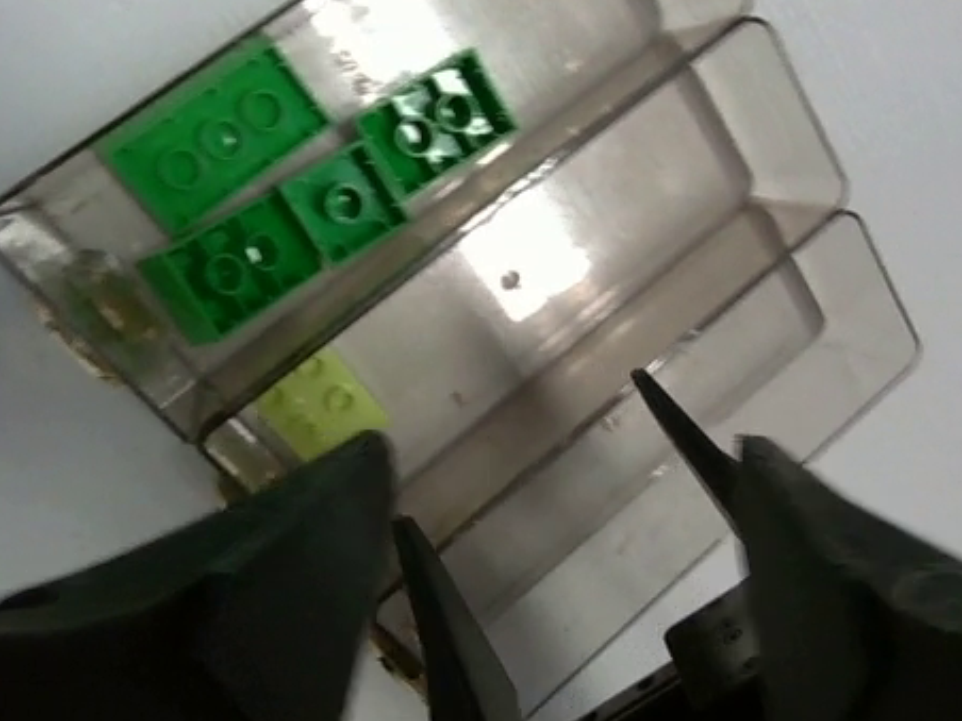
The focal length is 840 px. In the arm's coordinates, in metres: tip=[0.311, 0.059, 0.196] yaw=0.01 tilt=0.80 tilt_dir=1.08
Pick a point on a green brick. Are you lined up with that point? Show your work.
Green brick: at (239, 115)
Where the gripper would land if it went straight down: (361, 315)
Offset right in the image ≈ -0.038 m
Offset up in the image ≈ 0.069 m
Image right, in the arm's axes = (cos(yaw), sin(yaw)) = (cos(0.01), sin(0.01)) = (1.000, 0.010)
Image up, in the arm's axes = (-sin(yaw), cos(yaw)) = (-0.010, 1.000)
Move = offset right × image right + offset up × image up = -0.038 × (1.000, 0.010) + 0.069 × (-0.010, 1.000) = (-0.039, 0.069) m
Target = tip + move = (0.311, 0.059) + (-0.039, 0.069) = (0.272, 0.128) m
Length of the move = √((-0.039)² + 0.069²) = 0.079 m
Lined up (within 0.02 m)? 0.079 ≥ 0.02, so no
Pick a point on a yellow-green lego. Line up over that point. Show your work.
Yellow-green lego: at (320, 405)
Where the gripper would land if it went straight down: (361, 315)
Offset right in the image ≈ -0.020 m
Offset up in the image ≈ -0.028 m
Image right, in the arm's axes = (cos(yaw), sin(yaw)) = (cos(0.01), sin(0.01)) = (1.000, 0.010)
Image up, in the arm's axes = (-sin(yaw), cos(yaw)) = (-0.010, 1.000)
Move = offset right × image right + offset up × image up = -0.020 × (1.000, 0.010) + (-0.028) × (-0.010, 1.000) = (-0.020, -0.028) m
Target = tip + move = (0.311, 0.059) + (-0.020, -0.028) = (0.291, 0.031) m
Length of the move = √((-0.020)² + (-0.028)²) = 0.034 m
Lined up before the move (within 0.02 m)? 0.034 ≥ 0.02, so no
